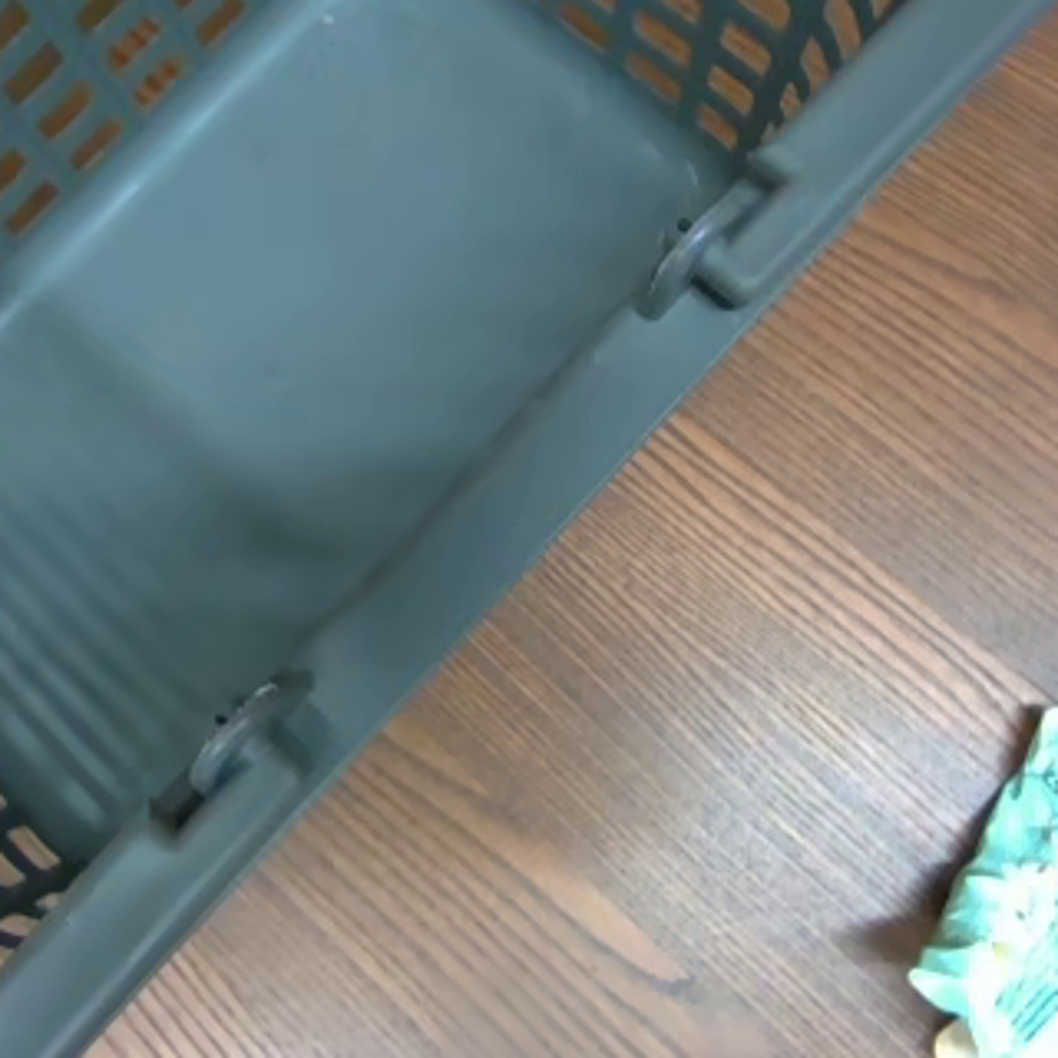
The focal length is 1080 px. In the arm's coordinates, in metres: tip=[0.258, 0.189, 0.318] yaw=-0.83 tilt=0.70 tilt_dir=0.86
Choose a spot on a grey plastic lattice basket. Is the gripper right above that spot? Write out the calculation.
Grey plastic lattice basket: pixel (77, 259)
Going straight down, the gripper lands at: (528, 757)
Error right in the image ≈ -0.186 m
Error up in the image ≈ 0.200 m
Image right, in the arm's axes = (cos(yaw), sin(yaw)) = (cos(-0.83), sin(-0.83)) = (0.675, -0.738)
Image up, in the arm's axes = (-sin(yaw), cos(yaw)) = (0.738, 0.675)
Move = error right × image right + error up × image up = -0.186 × (0.675, -0.738) + 0.200 × (0.738, 0.675) = (0.022, 0.272) m
Target = tip + move = (0.258, 0.189) + (0.022, 0.272) = (0.280, 0.461) m
Distance to move = √(0.022² + 0.272²) = 0.273 m
Lined up (within 0.02 m)? 0.273 ≥ 0.02, so no
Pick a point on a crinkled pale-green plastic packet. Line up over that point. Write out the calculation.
Crinkled pale-green plastic packet: pixel (993, 973)
Going straight down, the gripper lands at: (528, 757)
Error right in the image ≈ 0.150 m
Error up in the image ≈ -0.065 m
Image right, in the arm's axes = (cos(yaw), sin(yaw)) = (cos(-0.83), sin(-0.83)) = (0.675, -0.738)
Image up, in the arm's axes = (-sin(yaw), cos(yaw)) = (0.738, 0.675)
Move = error right × image right + error up × image up = 0.150 × (0.675, -0.738) + (-0.065) × (0.738, 0.675) = (0.053, -0.155) m
Target = tip + move = (0.258, 0.189) + (0.053, -0.155) = (0.311, 0.034) m
Distance to move = √(0.053² + (-0.155)²) = 0.164 m
Lined up before the move (within 0.02 m)? 0.164 ≥ 0.02, so no
